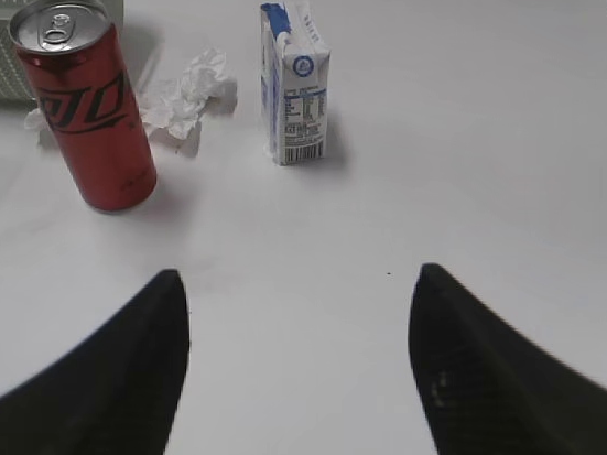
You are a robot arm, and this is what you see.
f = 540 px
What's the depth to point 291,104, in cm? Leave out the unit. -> 36.8
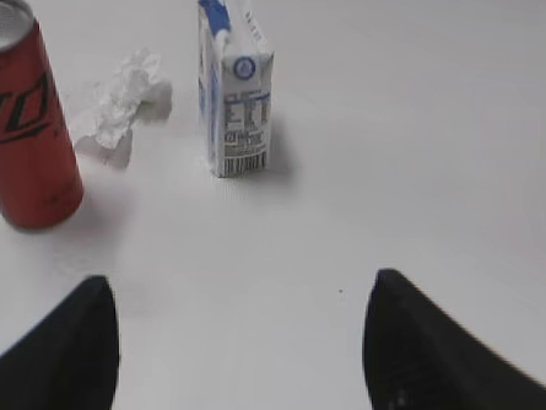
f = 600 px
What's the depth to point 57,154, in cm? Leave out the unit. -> 35.8
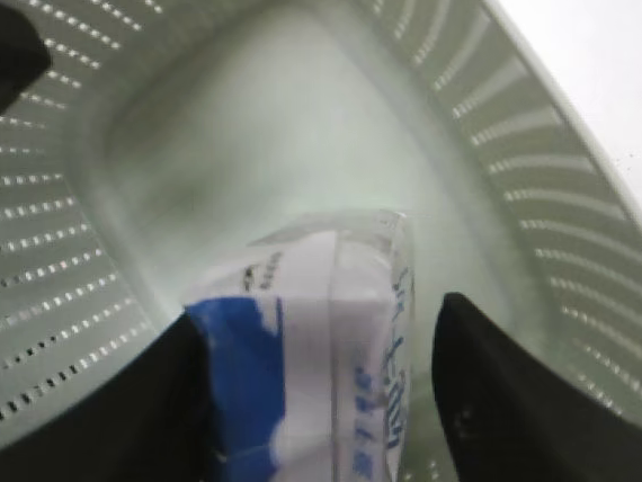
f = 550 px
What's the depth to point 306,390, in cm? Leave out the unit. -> 9.1
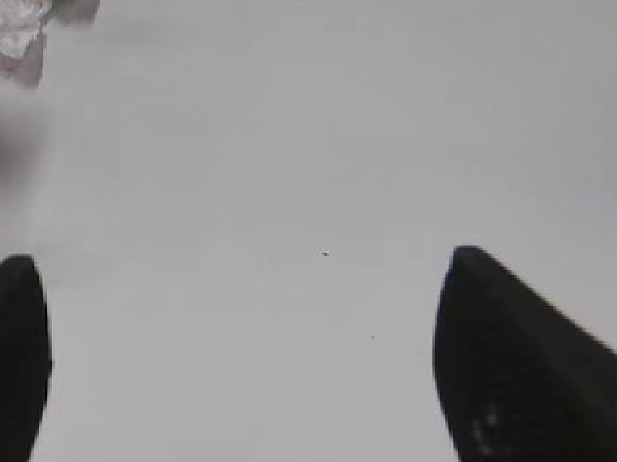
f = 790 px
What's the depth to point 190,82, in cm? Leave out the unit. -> 42.1
